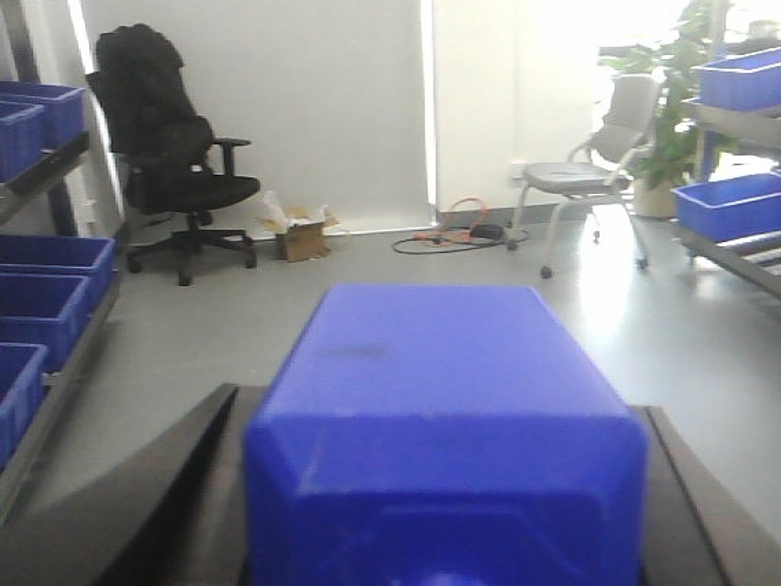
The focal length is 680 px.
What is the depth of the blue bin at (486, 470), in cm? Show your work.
Physical size ≈ 4.2 cm
Endpoints: (245, 470), (644, 470)
Size in pixels = 644 − 245 = 399 px
Depth = focal length × physical size ÷ size in pixels = 680 × 4.2 ÷ 399 = 7.2 cm
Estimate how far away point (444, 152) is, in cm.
357.9
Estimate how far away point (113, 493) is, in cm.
7.9
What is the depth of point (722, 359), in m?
2.295
